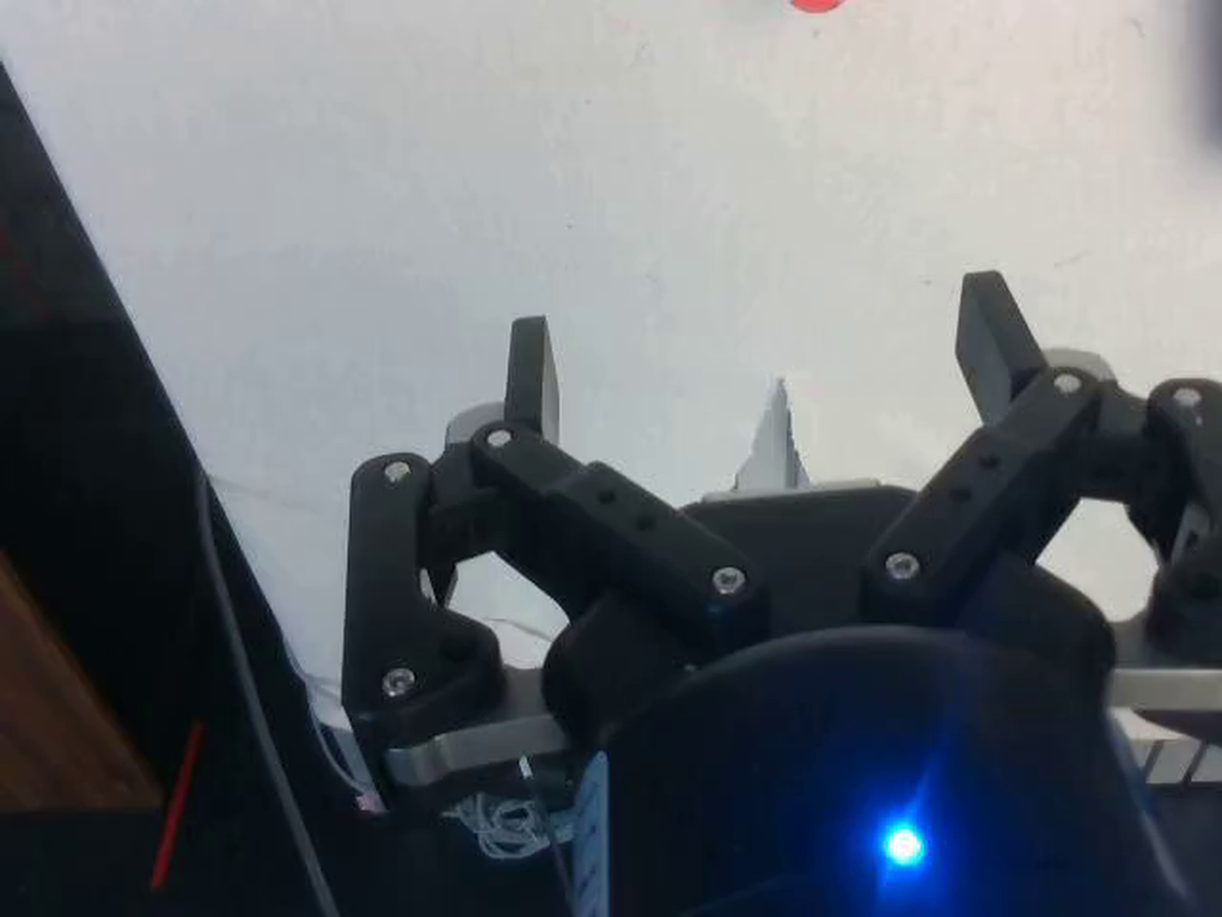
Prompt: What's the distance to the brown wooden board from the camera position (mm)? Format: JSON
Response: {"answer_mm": 1056}

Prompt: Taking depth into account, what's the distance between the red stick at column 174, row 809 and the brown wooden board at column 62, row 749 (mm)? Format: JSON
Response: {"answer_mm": 143}

